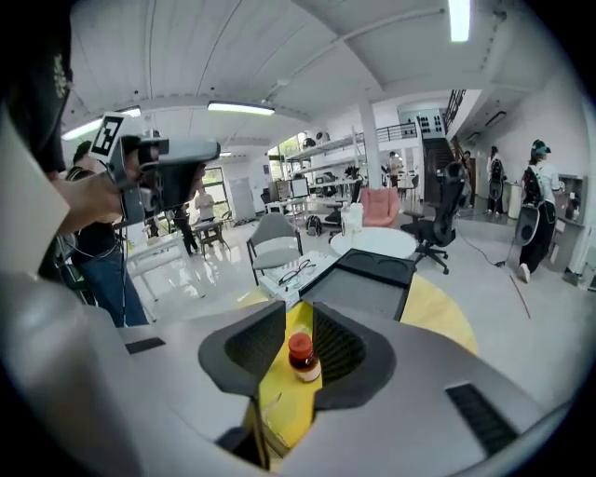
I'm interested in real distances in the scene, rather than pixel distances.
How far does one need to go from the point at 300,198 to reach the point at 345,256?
10.552 feet

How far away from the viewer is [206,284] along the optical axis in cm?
196.9

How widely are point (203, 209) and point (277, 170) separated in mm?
4198

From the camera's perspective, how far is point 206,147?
14.0 centimetres

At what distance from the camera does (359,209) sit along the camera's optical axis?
0.90 metres

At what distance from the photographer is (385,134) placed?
6153 mm

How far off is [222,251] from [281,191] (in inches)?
82.40

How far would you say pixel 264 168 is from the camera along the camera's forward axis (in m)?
6.19

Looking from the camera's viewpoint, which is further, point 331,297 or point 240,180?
point 240,180

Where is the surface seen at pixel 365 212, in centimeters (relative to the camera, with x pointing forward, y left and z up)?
(221.3, -111.5, 36.1)

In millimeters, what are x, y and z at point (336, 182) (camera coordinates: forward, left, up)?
(2834, -804, 1109)

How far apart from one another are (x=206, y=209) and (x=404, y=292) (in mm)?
4364

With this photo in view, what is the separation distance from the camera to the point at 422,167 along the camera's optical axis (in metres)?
3.09

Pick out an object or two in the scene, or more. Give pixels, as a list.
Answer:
- bottle [300, 357]

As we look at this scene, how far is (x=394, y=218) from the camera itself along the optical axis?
1.82 meters

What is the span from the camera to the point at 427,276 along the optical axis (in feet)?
3.95

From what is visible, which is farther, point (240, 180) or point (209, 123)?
point (240, 180)

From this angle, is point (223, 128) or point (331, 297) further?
point (223, 128)
